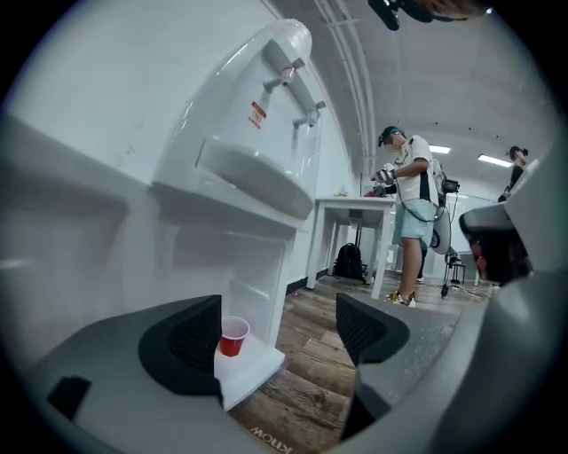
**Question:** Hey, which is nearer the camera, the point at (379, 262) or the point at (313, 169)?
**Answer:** point at (313, 169)

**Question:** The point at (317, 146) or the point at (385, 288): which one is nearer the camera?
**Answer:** point at (317, 146)

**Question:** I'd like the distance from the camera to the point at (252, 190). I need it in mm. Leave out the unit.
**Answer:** 139

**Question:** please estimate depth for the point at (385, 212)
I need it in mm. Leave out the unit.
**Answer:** 813

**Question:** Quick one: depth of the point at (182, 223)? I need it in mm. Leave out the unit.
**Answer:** 119

